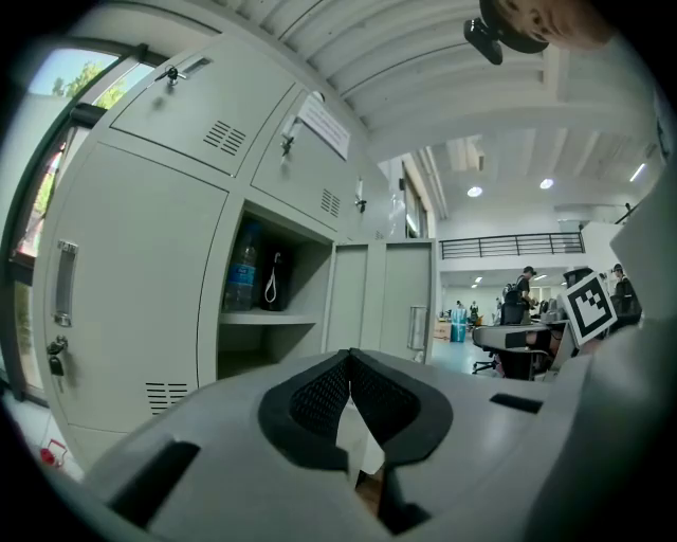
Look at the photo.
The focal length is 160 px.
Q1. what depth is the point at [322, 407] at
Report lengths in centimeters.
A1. It's roughly 7.0 cm from the lens.

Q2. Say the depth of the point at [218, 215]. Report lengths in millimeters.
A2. Roughly 214 mm from the viewpoint.

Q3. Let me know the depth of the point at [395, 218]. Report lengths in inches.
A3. Depth: 32.3 in.

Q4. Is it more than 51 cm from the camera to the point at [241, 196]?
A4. Nope

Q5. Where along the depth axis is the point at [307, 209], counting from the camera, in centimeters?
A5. Estimated at 35.7 cm.

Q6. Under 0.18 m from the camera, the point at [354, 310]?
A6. Nope

